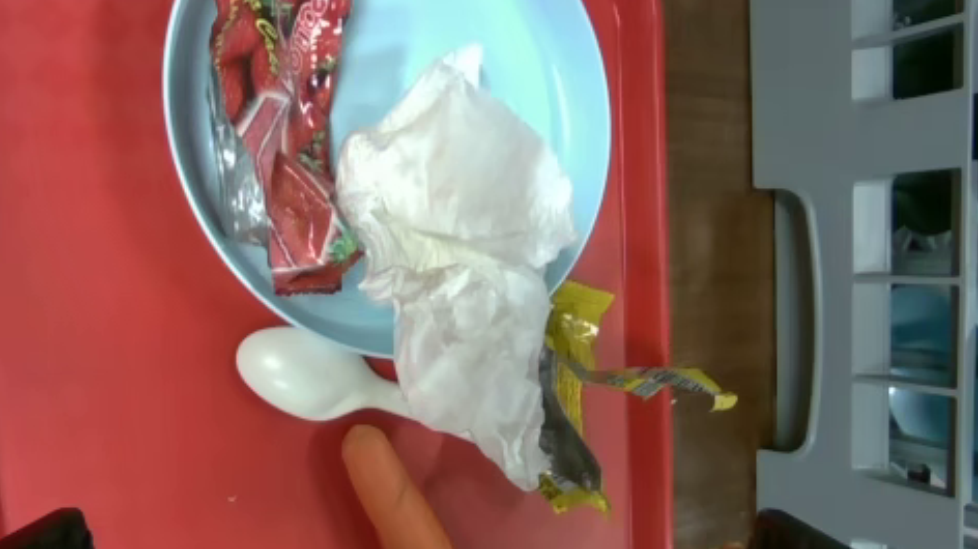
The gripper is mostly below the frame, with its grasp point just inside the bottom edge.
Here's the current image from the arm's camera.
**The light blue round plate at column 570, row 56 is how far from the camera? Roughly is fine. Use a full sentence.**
The depth at the light blue round plate at column 570, row 56 is 0.29 m.

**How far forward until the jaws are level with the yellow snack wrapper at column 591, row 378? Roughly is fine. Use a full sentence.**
The approach depth from the fingertips to the yellow snack wrapper at column 591, row 378 is about 0.16 m.

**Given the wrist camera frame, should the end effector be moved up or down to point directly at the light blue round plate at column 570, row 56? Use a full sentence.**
To point right at the light blue round plate at column 570, row 56, the image-frame shift for the gripper is up.

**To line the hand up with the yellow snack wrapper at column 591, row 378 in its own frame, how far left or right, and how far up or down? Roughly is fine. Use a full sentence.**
The sideways and vertical offset from the gripper's axis to the yellow snack wrapper at column 591, row 378 is 0.07 m to the right and 0.07 m down.

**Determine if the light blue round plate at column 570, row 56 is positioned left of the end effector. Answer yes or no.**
no

